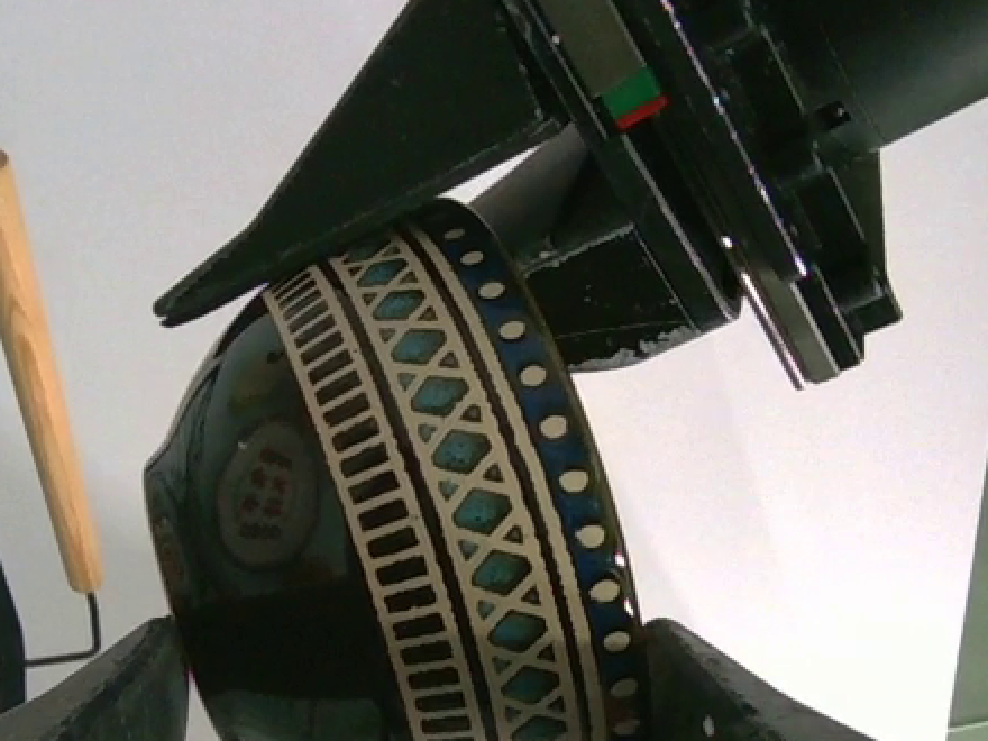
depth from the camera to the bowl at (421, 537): 4.9 in.
